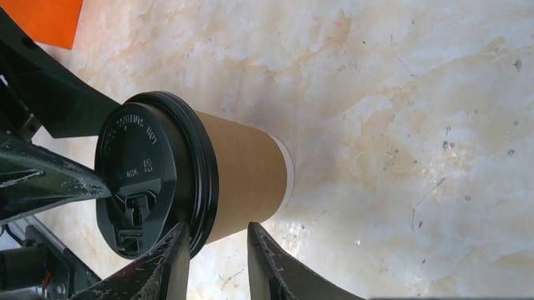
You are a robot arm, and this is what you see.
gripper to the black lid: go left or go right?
left
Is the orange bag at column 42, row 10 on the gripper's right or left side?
left
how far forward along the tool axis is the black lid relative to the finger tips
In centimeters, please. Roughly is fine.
3
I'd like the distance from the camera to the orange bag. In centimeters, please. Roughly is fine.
41
